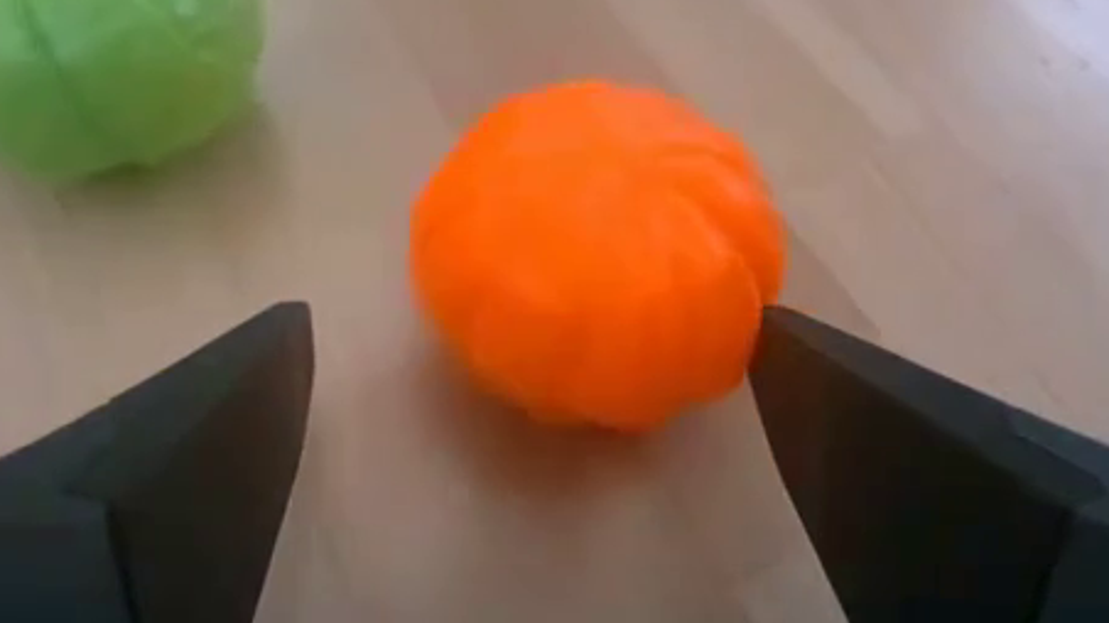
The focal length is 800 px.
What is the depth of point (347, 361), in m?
0.128
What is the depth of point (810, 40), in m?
0.187
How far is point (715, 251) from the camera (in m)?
0.100
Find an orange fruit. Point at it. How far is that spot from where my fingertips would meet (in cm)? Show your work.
Where the fingertips would meet: at (543, 348), depth ≈ 10.9 cm
Orange fruit: at (597, 251), depth ≈ 9.8 cm
Ahead = object depth - fingertip depth = 9.8 - 10.9 = -1.1 cm
Right of the fingertips ≈ 0.5 cm
Down from the fingertips ≈ -1.4 cm
Total distance = sqrt(ahead^2 + right^2 + down^2) = sqrt((-1.1)^2 + 0.5^2 + (-1.4)^2) = 1.8 cm
